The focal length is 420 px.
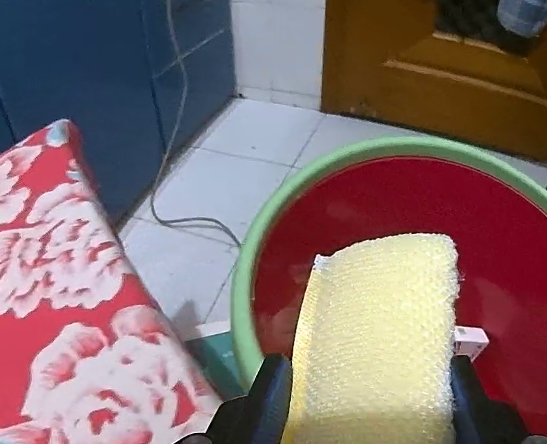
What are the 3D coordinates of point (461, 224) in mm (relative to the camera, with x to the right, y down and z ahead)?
(147, 1, 307)

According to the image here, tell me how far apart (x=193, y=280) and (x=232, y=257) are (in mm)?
101

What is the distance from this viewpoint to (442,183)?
0.957 feet

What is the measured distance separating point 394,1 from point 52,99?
2.686 ft

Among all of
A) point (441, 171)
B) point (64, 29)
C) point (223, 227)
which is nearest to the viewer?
point (441, 171)

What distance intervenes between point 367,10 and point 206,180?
0.610 metres

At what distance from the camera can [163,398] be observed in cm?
15.7

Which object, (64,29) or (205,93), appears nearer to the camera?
(64,29)

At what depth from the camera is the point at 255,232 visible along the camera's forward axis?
0.771 feet

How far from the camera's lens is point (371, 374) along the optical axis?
0.338 ft

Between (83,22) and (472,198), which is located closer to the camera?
(472,198)

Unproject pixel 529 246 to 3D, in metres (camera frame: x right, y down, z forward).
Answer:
(0.192, 0.016, 0.274)

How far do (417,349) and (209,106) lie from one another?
1.198 m

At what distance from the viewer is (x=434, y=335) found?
0.107 m

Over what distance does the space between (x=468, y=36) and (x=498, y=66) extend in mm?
115

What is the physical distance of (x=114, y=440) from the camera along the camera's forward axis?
0.476 feet

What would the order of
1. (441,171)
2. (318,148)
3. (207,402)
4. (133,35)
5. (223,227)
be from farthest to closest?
(318,148) → (223,227) → (133,35) → (441,171) → (207,402)

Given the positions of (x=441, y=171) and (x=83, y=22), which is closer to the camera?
(x=441, y=171)

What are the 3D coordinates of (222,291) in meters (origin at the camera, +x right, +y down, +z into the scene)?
(-0.108, 0.141, 0.860)

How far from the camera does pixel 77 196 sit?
0.822 feet

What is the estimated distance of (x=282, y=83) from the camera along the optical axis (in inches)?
50.47

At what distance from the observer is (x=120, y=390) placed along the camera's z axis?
0.529 ft

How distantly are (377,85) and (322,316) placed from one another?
1128 millimetres
